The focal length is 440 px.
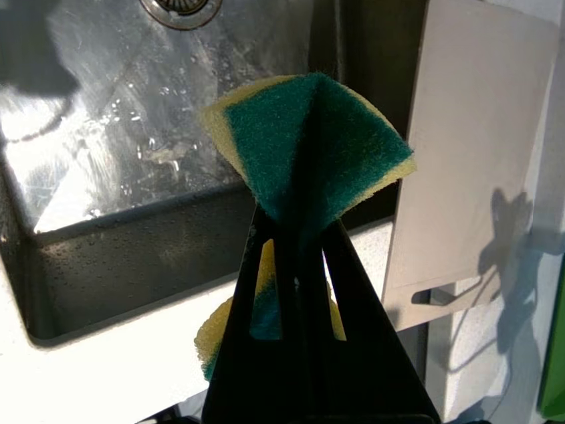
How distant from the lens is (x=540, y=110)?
580 millimetres

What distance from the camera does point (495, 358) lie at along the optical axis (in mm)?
702

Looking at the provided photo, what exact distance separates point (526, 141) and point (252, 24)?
15.34 inches

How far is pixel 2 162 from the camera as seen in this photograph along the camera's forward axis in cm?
42.2

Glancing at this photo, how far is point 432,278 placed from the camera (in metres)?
0.544

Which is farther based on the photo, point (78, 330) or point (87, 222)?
point (87, 222)

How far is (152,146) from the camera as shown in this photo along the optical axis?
0.532 metres

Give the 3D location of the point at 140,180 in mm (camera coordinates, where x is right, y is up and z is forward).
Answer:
(-175, 39, 527)

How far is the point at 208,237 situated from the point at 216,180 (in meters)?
0.134

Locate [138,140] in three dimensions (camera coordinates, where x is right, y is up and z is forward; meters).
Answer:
(-0.175, 0.087, 0.521)

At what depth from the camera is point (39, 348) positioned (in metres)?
0.297

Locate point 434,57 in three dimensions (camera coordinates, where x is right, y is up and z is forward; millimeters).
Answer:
(151, 155, 447)

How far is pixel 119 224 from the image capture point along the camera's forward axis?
51.0cm

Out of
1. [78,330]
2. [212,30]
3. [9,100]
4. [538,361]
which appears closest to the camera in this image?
[78,330]

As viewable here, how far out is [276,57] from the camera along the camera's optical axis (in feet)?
2.016

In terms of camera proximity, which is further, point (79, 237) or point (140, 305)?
point (79, 237)

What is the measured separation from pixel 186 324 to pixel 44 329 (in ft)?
0.364

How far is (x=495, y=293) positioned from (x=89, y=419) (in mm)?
553

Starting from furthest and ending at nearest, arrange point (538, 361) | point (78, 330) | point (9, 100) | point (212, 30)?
point (538, 361), point (212, 30), point (9, 100), point (78, 330)

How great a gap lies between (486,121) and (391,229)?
0.572 feet

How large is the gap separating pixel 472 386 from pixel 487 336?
8.9 cm

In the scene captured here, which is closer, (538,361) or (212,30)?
(212,30)

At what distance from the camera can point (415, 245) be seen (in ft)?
1.664
